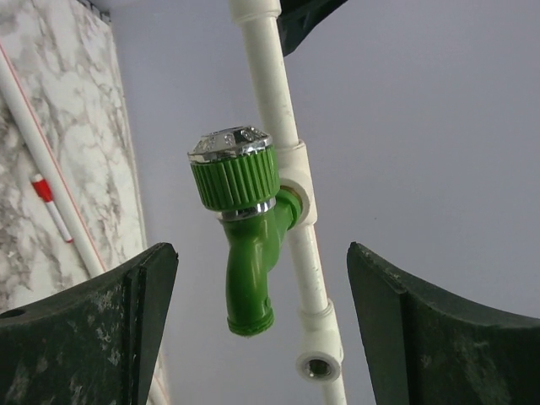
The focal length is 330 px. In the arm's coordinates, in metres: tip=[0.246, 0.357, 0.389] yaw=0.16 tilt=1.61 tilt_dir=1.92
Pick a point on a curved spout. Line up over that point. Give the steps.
Curved spout: at (256, 238)
Where the gripper would land: (259, 248)
Gap right in the picture: about -0.006 m
Gap up in the picture: about 0.001 m
Picture right, in the arm's axes = (cos(yaw), sin(yaw)) = (cos(0.16), sin(0.16)) = (0.987, 0.159)
Picture up, in the arm's axes = (-sin(yaw), cos(yaw)) = (-0.159, 0.987)
Move = gap right * picture right + gap up * picture up = -0.006 * (0.987, 0.159) + 0.001 * (-0.159, 0.987) = (-0.006, 0.000) m
Goal = tip + move = (0.246, 0.357) + (-0.006, 0.000) = (0.240, 0.357) m
Distance to move = sqrt((-0.006)^2 + 0.000^2) = 0.006 m
Lined up before moving (within 0.02 m)? 0.006 < 0.02, so yes
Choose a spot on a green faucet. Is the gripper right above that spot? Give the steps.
Green faucet: at (233, 162)
Where the gripper would land: (259, 248)
Gap right in the picture: about -0.041 m
Gap up in the picture: about 0.010 m
Picture right, in the arm's axes = (cos(yaw), sin(yaw)) = (cos(0.16), sin(0.16)) = (0.987, 0.159)
Picture up, in the arm's axes = (-sin(yaw), cos(yaw)) = (-0.159, 0.987)
Move = gap right * picture right + gap up * picture up = -0.041 * (0.987, 0.159) + 0.010 * (-0.159, 0.987) = (-0.042, 0.003) m
Goal = tip + move = (0.246, 0.357) + (-0.042, 0.003) = (0.204, 0.360) m
Distance to move = sqrt((-0.042)^2 + 0.003^2) = 0.042 m
Lined up (within 0.02 m)? 0.042 >= 0.02, so no
